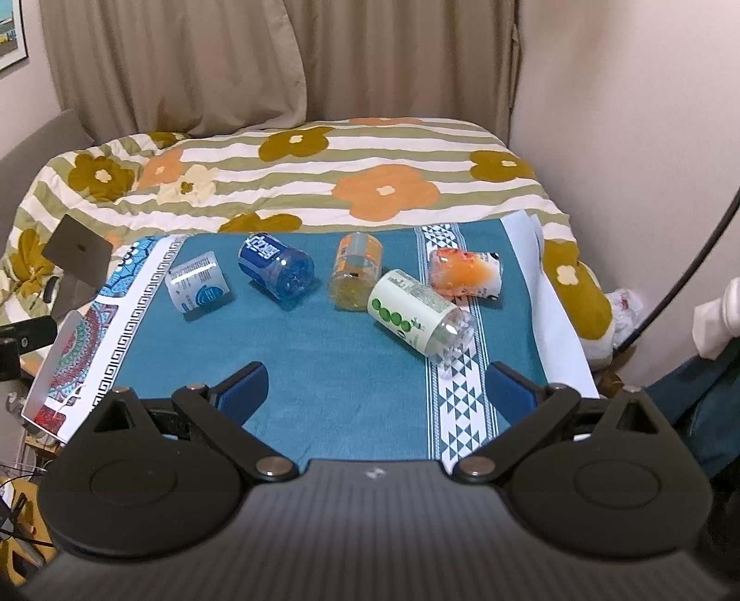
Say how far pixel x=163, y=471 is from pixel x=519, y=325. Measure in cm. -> 40.5
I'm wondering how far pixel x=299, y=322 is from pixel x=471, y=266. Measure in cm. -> 21.4
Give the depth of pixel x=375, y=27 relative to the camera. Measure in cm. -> 112.6
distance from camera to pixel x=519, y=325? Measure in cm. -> 39.1
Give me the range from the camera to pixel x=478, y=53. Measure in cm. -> 119.5
